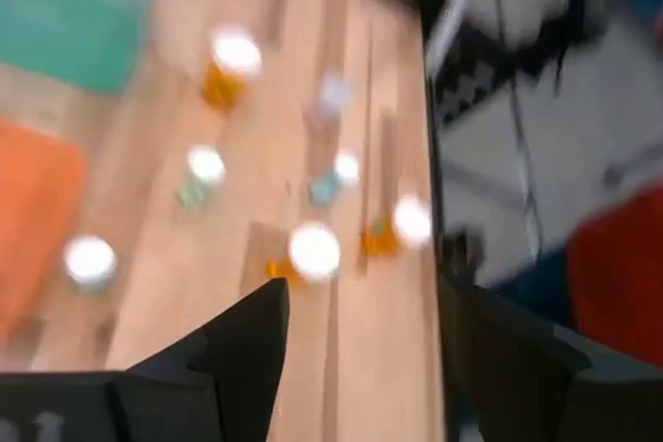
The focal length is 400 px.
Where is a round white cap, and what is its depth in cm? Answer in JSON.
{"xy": [205, 163], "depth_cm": 31.1}
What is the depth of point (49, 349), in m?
0.271
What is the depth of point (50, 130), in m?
0.320
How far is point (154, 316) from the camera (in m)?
0.311
